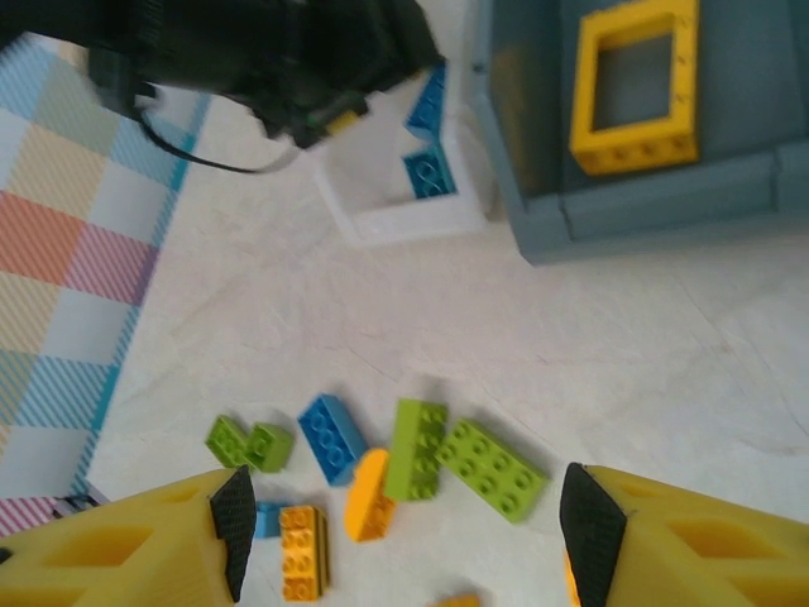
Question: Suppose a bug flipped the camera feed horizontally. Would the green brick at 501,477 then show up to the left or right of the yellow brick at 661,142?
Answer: right

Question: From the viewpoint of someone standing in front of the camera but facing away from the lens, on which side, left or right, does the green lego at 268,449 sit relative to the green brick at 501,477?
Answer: left

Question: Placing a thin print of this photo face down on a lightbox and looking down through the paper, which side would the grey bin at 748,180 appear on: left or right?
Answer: left

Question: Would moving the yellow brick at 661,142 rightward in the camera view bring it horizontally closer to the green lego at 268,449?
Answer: no

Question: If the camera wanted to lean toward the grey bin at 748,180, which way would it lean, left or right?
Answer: right

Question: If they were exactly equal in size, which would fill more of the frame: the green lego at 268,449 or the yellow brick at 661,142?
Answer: the yellow brick

